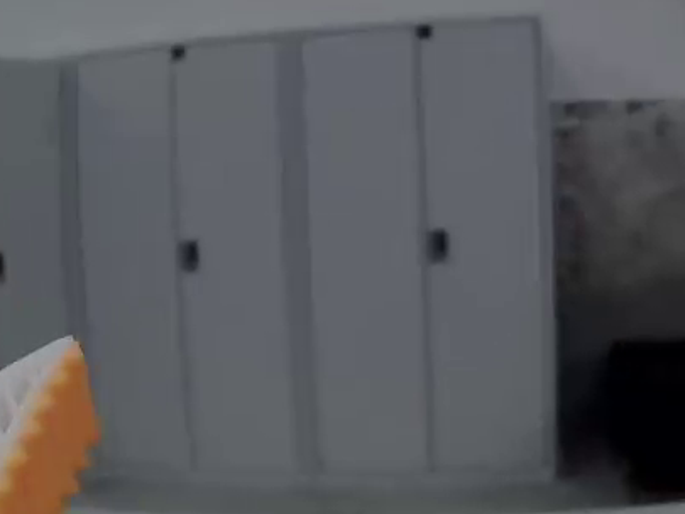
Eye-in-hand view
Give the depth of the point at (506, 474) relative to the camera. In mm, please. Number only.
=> 3491
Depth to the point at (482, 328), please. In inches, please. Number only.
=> 137.1
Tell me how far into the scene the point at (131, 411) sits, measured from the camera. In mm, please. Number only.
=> 3762
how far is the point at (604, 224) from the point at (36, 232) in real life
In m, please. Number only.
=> 2.362
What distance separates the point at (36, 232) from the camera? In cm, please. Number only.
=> 363.3
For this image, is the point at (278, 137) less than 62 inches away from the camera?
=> Nope.
